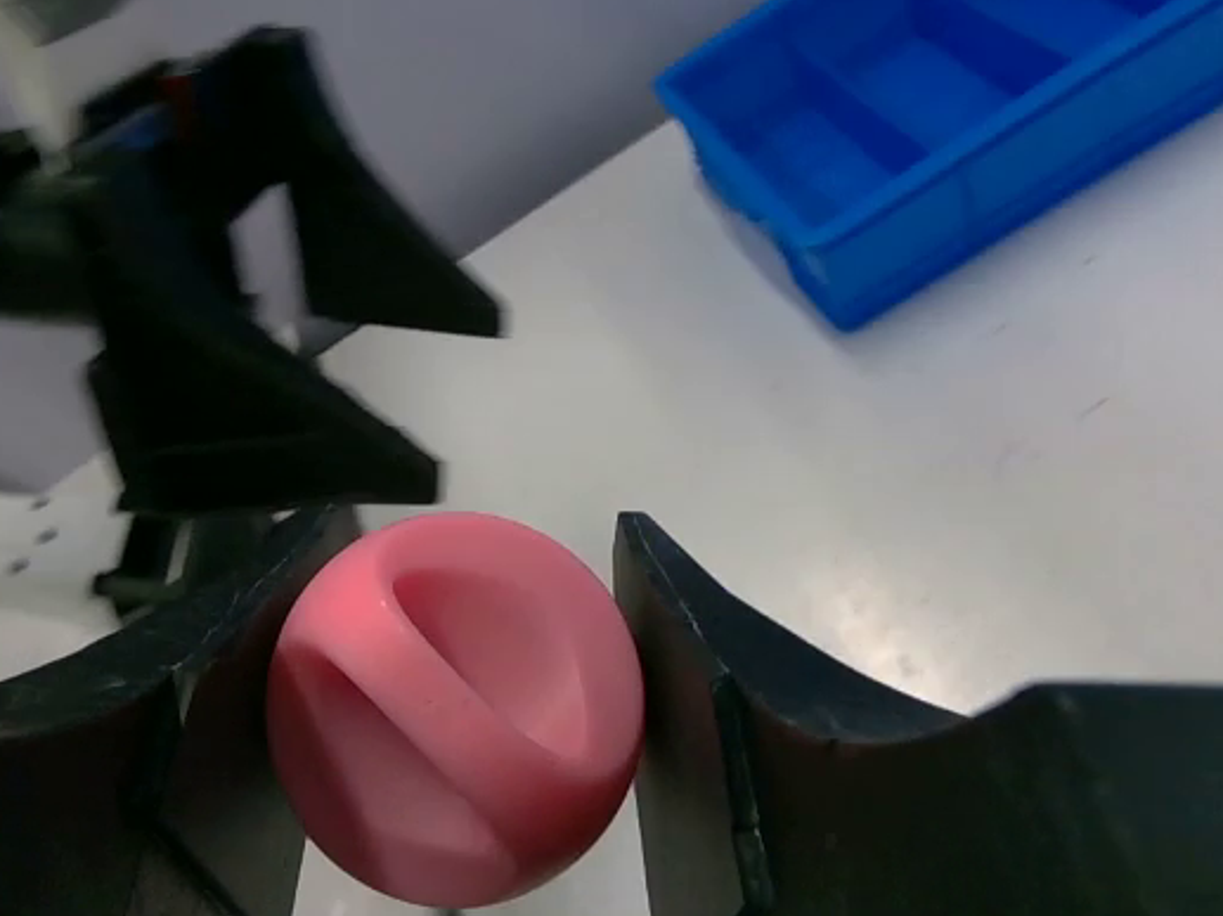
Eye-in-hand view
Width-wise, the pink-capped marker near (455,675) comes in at 4cm.
